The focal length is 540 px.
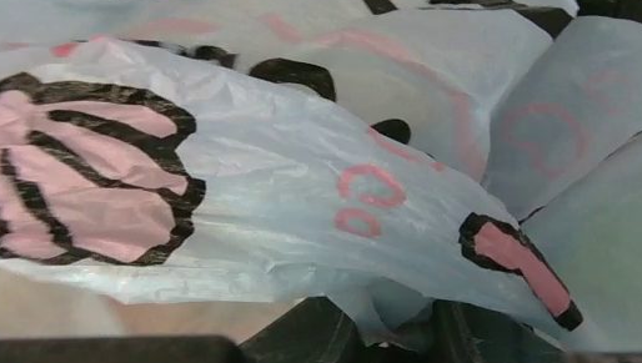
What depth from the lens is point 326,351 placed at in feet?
0.257

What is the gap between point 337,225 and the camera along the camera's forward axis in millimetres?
106

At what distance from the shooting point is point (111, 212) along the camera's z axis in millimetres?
119

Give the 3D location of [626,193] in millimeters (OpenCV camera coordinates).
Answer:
(110, 5, 181)

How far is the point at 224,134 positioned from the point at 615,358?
93 mm

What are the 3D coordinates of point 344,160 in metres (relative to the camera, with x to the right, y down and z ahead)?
(0.005, -0.004, 0.106)

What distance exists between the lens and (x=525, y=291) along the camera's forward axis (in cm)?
10.1

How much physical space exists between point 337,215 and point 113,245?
1.85 inches

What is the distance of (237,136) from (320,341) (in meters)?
0.048

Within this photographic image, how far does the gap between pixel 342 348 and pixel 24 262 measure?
0.078 m

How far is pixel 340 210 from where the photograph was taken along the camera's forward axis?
0.105m

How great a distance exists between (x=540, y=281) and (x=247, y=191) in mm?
60

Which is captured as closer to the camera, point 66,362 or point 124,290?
point 66,362

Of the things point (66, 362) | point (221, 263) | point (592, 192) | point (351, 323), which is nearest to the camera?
point (66, 362)

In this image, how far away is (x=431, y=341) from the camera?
10.5cm

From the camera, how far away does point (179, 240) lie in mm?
114

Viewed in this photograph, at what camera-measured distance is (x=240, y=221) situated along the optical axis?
0.364 feet

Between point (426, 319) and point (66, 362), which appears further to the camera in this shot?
point (426, 319)

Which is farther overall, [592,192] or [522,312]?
[592,192]

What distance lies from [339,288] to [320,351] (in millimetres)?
31

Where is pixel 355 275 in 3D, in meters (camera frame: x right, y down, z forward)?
(0.007, 0.018, 0.108)

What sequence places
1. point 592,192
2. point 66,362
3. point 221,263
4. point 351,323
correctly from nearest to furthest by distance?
point 66,362 → point 351,323 → point 221,263 → point 592,192

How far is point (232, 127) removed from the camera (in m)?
0.113
